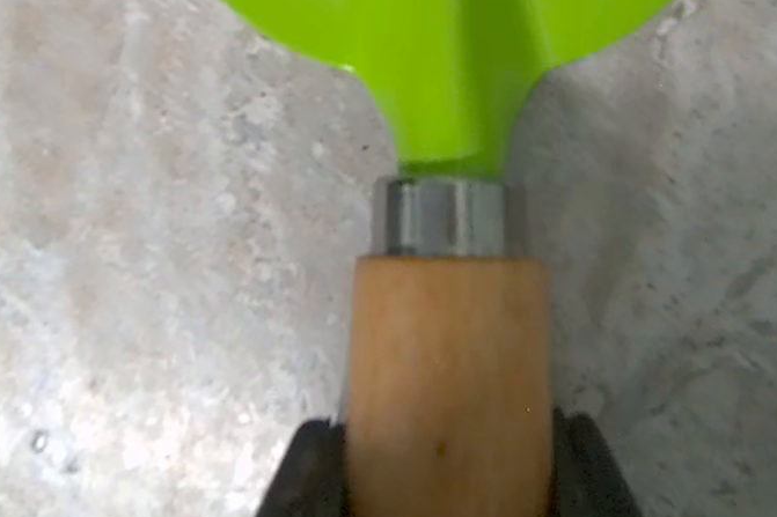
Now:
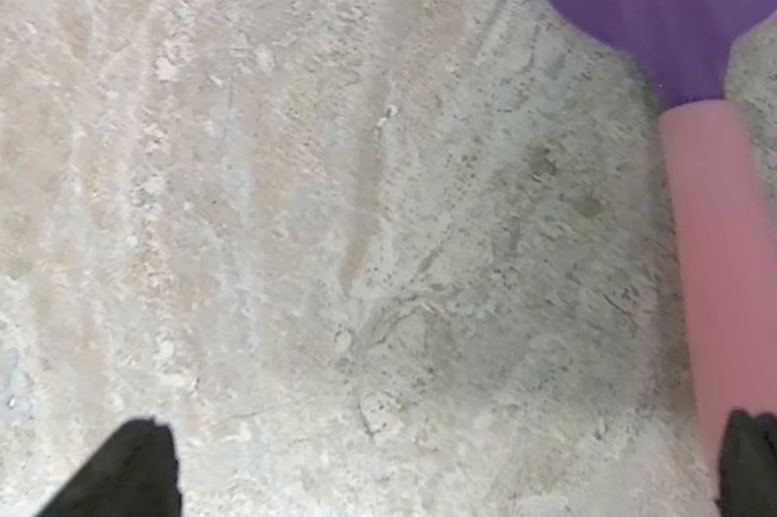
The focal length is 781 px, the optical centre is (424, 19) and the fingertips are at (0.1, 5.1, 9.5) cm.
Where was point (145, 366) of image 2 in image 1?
[250, 408]
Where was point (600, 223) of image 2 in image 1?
out of view
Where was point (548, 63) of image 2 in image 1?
out of view
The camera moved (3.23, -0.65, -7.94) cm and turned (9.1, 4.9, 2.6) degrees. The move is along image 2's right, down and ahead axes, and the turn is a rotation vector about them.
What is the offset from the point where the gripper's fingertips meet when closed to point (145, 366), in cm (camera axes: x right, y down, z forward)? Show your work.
Match in image 1: (250, 408)
Lens distortion: small
Without the rotation = (250, 408) rotated by (-9.1, -4.9, -2.6) degrees = (180, 600)
Parallax in y = 600 - 366 = 234 px
Pixels from centre = 600 - 19 = 581 px
Depth = (focal length * move down - pixels from centre * move ahead) / parallax = (781 * (-0.65) - 581 * (-7.94)) / 234 = (-507.65 - (-4613.14)) / 234 = 4105.49 / 234 = 17.5 cm
Right of the camera ≈ -6.3 cm
Down from the camera ≈ 7.3 cm
Offset = (right, down, depth) - fingertips = (-6.3, 7.3, 17.5) - (0.1, 5.1, 9.5) = (-6.4, 2.2, 8.0) cm
Between the fingers? no
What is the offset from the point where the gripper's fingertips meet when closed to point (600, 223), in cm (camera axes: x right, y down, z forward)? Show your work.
Match in image 1: out of view, so can't triangulate
Depth by eye ≈ 17.3 cm
Right of the camera ≈ 3.9 cm
Down from the camera ≈ 4.2 cm
Offset = (right, down, depth) - fingertips = (3.9, 4.2, 17.3) - (0.1, 5.1, 9.5) = (3.8, -0.9, 7.8) cm
Between the fingers? no
